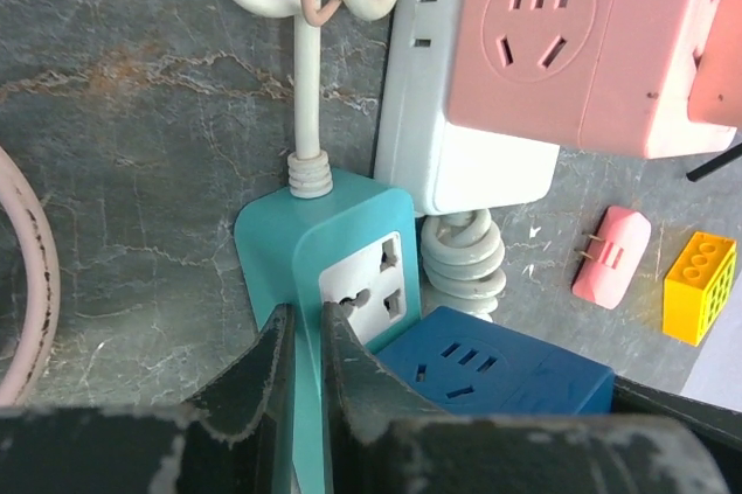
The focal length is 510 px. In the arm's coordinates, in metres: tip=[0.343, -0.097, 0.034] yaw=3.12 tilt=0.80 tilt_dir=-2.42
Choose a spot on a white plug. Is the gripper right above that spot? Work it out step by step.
White plug: pixel (464, 169)
Where the gripper would land: (256, 283)
Offset right in the image ≈ 0.064 m
Offset up in the image ≈ 0.034 m
Image right, in the arm's axes = (cos(yaw), sin(yaw)) = (cos(3.12), sin(3.12)) = (-1.000, 0.022)
Image up, in the arm's axes = (-sin(yaw), cos(yaw)) = (-0.022, -1.000)
Move = offset right × image right + offset up × image up = 0.064 × (-1.000, 0.022) + 0.034 × (-0.022, -1.000) = (-0.065, -0.033) m
New position = tip + move = (0.343, -0.097) + (-0.065, -0.033) = (0.278, -0.130) m
Length of the move = √((-0.065)² + (-0.033)²) = 0.073 m
Lined up (within 0.02 m)? 0.073 ≥ 0.02, so no
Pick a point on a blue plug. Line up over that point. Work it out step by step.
Blue plug: pixel (306, 239)
Where the gripper would land: (256, 283)
Offset right in the image ≈ -0.003 m
Offset up in the image ≈ 0.025 m
Image right, in the arm's axes = (cos(yaw), sin(yaw)) = (cos(3.12), sin(3.12)) = (-1.000, 0.022)
Image up, in the arm's axes = (-sin(yaw), cos(yaw)) = (-0.022, -1.000)
Move = offset right × image right + offset up × image up = -0.003 × (-1.000, 0.022) + 0.025 × (-0.022, -1.000) = (0.002, -0.025) m
New position = tip + move = (0.343, -0.097) + (0.002, -0.025) = (0.345, -0.122) m
Length of the move = √(0.002² + (-0.025)²) = 0.025 m
Already lined up (within 0.02 m)? 0.025 ≥ 0.02, so no
